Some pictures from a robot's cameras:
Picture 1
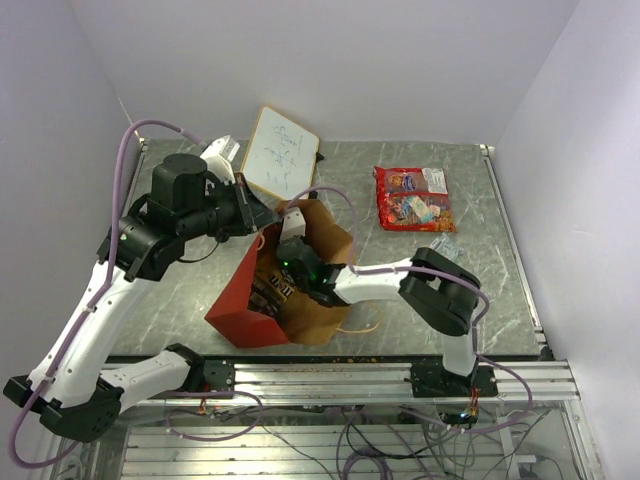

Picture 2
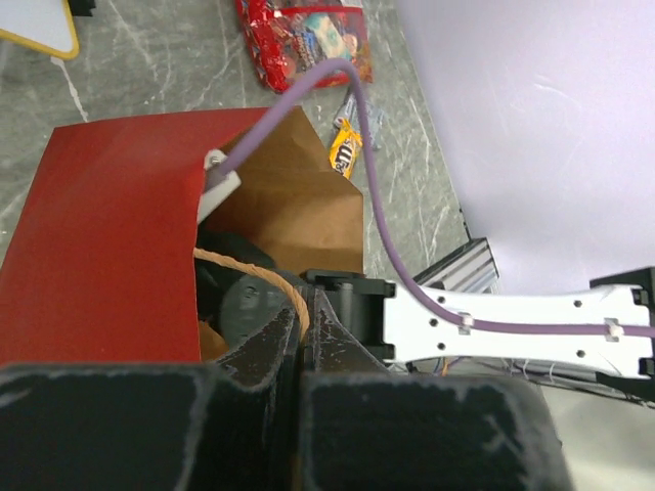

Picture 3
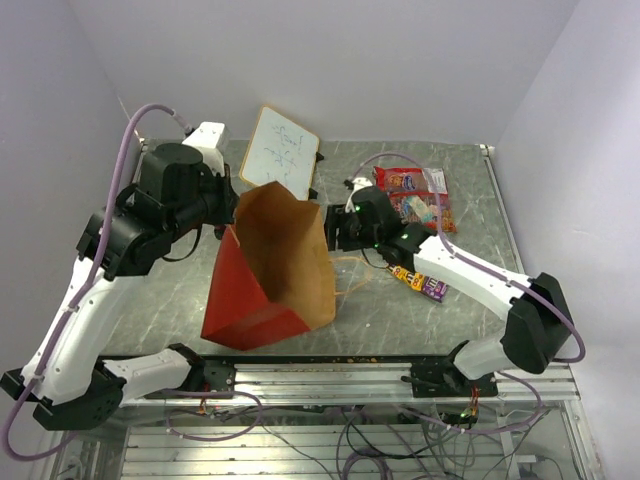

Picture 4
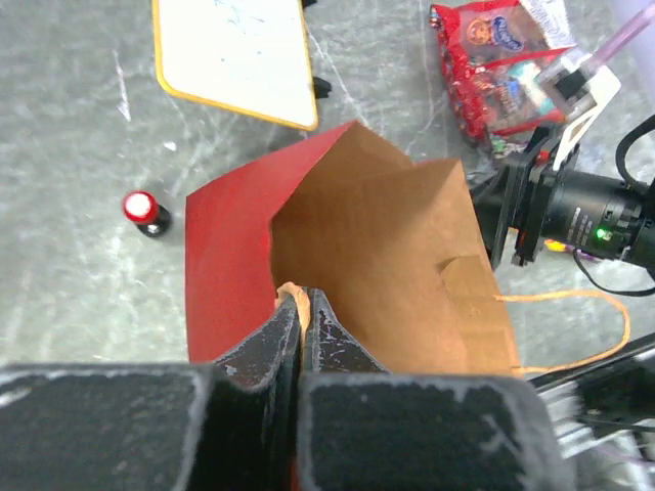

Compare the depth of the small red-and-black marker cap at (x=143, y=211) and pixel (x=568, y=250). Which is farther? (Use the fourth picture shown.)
The farther one is pixel (x=568, y=250).
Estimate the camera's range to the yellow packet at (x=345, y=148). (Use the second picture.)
That's 608 mm.
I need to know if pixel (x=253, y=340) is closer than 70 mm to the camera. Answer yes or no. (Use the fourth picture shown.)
No.
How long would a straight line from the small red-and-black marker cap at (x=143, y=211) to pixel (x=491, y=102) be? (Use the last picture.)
Roughly 479 mm.
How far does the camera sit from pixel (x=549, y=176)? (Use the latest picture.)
275 mm from the camera.
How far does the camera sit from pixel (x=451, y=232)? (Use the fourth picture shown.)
It's about 324 mm away.
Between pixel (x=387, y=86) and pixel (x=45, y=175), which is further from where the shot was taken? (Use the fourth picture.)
Looks like pixel (x=387, y=86).
